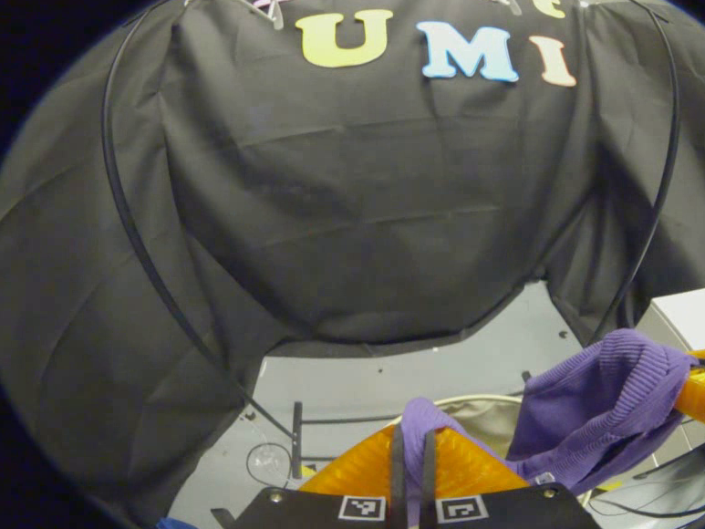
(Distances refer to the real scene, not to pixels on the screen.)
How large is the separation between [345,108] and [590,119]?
854mm

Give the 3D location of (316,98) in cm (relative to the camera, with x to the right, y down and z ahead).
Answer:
(-12.7, -54.3, 72.0)

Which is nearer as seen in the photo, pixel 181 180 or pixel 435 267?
pixel 181 180

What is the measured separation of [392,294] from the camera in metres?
1.102

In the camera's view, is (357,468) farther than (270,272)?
No

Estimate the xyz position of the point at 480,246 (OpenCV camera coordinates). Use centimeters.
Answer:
(45.8, -7.7, 97.8)

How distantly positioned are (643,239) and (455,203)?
0.767 m

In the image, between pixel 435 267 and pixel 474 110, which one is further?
pixel 435 267

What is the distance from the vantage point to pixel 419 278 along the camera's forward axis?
1.050 meters

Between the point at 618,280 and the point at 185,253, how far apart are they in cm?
170.5

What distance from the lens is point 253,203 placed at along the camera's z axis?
88.2 centimetres

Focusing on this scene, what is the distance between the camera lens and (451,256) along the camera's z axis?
0.997 meters

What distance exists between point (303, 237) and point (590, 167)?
1086mm

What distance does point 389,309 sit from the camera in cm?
115.1

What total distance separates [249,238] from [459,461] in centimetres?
96.2

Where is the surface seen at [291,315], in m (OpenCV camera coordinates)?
(-0.253, 0.228, 1.152)

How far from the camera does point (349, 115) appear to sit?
0.745 metres

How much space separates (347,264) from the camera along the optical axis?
3.322 feet

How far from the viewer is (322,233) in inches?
37.03

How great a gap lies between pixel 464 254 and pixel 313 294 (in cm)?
58.6

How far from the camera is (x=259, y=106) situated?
722 mm
